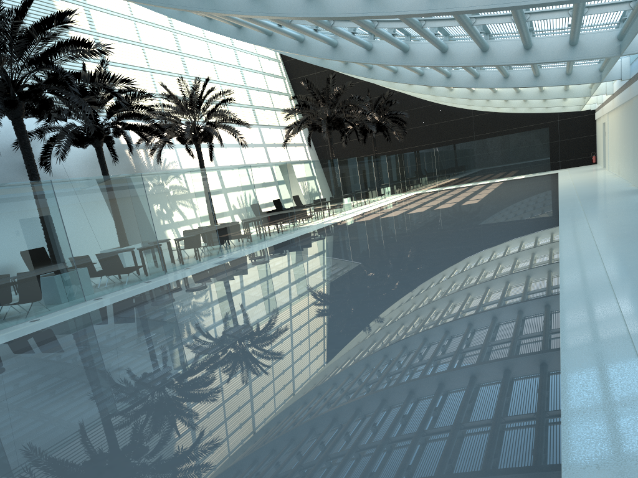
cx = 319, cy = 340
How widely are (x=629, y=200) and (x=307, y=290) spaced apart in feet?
31.7

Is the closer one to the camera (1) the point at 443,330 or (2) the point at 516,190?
(1) the point at 443,330

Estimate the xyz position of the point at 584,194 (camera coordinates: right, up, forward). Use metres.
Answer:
(8.34, 4.57, 17.06)

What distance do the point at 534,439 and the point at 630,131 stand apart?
18.6m

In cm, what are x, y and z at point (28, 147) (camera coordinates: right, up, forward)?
(-648, 429, 1212)

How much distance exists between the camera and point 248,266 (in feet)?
45.5

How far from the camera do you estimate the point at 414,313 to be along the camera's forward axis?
6.73 metres

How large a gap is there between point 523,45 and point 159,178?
9.51 meters

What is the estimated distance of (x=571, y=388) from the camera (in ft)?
13.1

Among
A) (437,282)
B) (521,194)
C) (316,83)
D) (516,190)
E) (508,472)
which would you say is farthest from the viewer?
(316,83)

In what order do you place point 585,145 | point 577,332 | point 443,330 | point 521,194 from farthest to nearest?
point 585,145 > point 521,194 > point 443,330 > point 577,332

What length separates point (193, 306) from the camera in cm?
967

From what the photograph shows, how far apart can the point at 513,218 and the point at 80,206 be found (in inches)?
425

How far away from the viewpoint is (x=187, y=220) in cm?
1550

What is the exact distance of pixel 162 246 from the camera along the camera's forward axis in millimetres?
14494

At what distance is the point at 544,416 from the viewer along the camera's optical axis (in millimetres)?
3650

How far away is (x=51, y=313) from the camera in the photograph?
11294 millimetres

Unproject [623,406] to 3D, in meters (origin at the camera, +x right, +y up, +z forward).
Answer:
(2.00, -0.44, 3.56)

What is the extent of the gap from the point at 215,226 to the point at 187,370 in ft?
37.9

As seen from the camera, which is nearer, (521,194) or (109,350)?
(109,350)

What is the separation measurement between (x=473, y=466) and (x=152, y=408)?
3.05 meters

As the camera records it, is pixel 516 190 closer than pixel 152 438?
No

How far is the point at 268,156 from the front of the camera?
3391 centimetres
